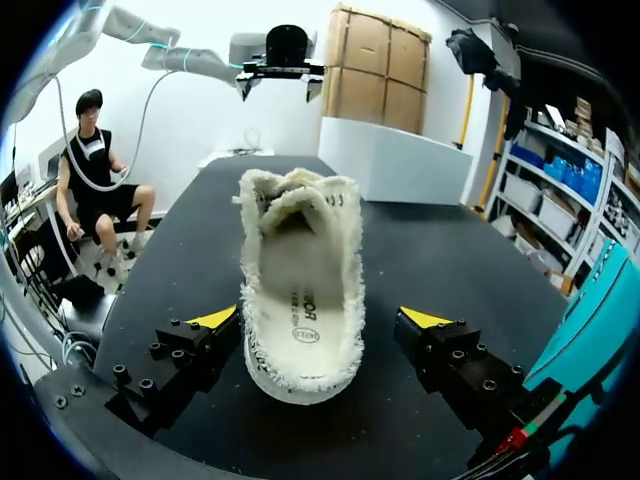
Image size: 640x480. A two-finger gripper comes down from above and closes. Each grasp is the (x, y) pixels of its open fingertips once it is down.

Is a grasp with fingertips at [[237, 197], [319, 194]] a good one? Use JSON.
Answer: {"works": false, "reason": "slips"}

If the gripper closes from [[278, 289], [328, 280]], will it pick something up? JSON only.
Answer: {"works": false, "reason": "too_narrow"}

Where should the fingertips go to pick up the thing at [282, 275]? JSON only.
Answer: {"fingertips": [[234, 235], [363, 244]]}

